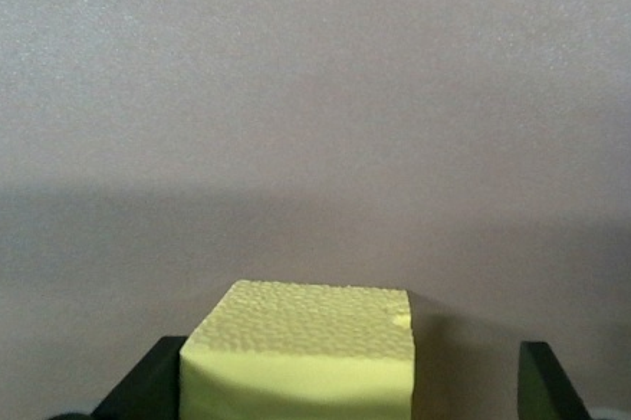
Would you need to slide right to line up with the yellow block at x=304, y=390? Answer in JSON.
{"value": false}

